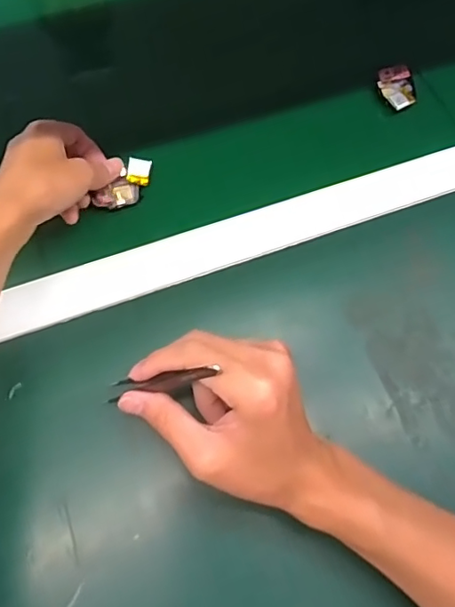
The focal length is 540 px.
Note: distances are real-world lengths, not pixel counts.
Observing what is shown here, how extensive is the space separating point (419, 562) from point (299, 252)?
21.8 cm

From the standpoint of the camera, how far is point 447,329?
45.3 centimetres

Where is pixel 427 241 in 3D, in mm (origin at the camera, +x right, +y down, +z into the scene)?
(173, -56, 479)

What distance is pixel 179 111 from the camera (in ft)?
2.06

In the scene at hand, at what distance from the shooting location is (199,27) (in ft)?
1.94

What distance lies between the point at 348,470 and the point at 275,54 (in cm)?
42.5

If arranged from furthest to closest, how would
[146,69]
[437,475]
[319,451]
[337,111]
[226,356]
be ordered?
[146,69] > [337,111] > [437,475] > [319,451] > [226,356]

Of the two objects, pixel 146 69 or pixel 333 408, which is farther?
pixel 146 69

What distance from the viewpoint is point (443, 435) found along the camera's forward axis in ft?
1.40

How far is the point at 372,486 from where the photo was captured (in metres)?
0.37

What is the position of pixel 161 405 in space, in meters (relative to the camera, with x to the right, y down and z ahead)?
(-0.042, 0.061, 0.359)

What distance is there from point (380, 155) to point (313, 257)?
0.17m

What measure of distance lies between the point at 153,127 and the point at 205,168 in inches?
3.25

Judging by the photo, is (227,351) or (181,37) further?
(181,37)

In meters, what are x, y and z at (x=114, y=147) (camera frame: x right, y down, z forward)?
(-0.143, -0.197, 0.655)

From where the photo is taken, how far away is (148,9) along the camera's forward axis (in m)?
0.60

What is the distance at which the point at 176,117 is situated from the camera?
629 mm

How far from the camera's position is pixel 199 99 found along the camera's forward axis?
24.29 inches

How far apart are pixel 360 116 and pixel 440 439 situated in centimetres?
31.0

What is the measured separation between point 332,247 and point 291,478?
191 mm

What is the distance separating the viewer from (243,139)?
619mm

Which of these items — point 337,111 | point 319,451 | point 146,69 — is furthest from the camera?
point 146,69

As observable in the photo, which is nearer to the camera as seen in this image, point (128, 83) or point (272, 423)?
point (272, 423)
